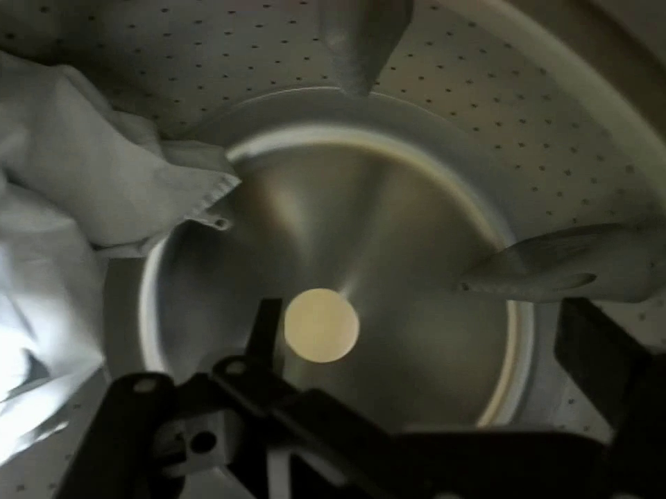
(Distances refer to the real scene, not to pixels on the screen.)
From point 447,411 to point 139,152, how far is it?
1.283 ft

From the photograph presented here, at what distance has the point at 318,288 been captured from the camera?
0.536m

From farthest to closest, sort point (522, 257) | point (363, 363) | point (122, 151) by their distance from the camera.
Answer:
point (363, 363)
point (522, 257)
point (122, 151)

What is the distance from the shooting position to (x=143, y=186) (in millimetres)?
388

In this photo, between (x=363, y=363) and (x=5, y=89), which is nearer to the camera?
(x=5, y=89)

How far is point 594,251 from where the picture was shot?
15.96 inches

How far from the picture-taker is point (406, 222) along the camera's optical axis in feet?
1.675

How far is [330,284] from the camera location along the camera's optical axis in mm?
534

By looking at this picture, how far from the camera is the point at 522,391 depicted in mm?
517

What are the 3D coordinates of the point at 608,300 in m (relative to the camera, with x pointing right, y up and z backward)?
(0.220, -0.041, -0.410)

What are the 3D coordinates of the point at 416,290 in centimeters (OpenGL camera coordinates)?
(8.6, -4.2, -52.2)

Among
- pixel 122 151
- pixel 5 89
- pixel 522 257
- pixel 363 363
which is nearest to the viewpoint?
pixel 5 89

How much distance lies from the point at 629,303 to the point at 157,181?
1.258 feet

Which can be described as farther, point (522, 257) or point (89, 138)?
point (522, 257)

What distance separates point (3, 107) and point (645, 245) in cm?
45.5

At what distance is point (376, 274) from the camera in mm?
525

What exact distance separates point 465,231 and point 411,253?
0.057m

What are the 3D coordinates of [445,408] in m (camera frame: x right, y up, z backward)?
(0.117, -0.167, -0.534)

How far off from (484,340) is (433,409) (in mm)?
91

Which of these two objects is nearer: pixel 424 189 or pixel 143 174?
pixel 143 174

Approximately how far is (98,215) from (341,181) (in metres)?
0.229

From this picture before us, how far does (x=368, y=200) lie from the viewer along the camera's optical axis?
511 mm

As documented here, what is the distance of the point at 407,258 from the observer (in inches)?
20.38
